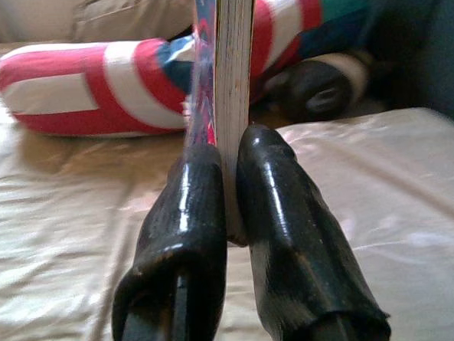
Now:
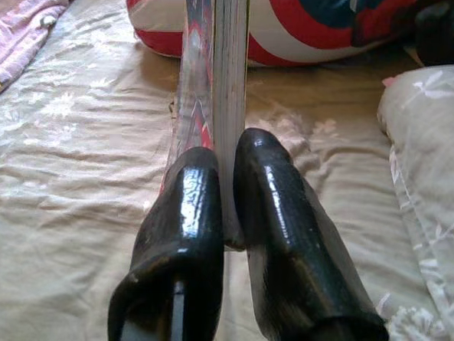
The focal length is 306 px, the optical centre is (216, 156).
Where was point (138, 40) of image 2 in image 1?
[16, 121]
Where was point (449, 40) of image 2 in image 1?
[293, 101]
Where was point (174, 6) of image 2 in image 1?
[46, 90]
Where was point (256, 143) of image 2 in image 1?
on the gripper
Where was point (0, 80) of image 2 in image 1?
out of view
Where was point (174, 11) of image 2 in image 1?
[48, 94]
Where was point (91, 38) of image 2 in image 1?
out of view
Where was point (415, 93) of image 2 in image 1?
hidden
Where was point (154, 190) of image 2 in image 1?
[32, 293]
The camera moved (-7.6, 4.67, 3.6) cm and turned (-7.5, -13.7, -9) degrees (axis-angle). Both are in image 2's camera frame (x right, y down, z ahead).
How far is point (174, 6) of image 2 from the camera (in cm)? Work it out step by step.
Match in image 1: (46, 90)
Lens distortion: small
Without the rotation = (46, 90) rotated by (7.5, 13.7, 9) degrees = (141, 36)
Disparity in x = 141 − 174 = -33 px
Pixels from centre = 141 − 216 = -75 px
Depth = (focal length × move right − pixels from centre × move ahead) ÷ disparity = (306 × (-7.6) − (-75) × 3.6) ÷ (-33) = (-2325.6 − (-270)) ÷ (-33) = -2055.6 ÷ (-33) = 62.3 cm
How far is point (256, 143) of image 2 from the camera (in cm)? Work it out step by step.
Match in image 1: it moves with the camera, so can't triangulate
Depth ≈ 8.1 cm
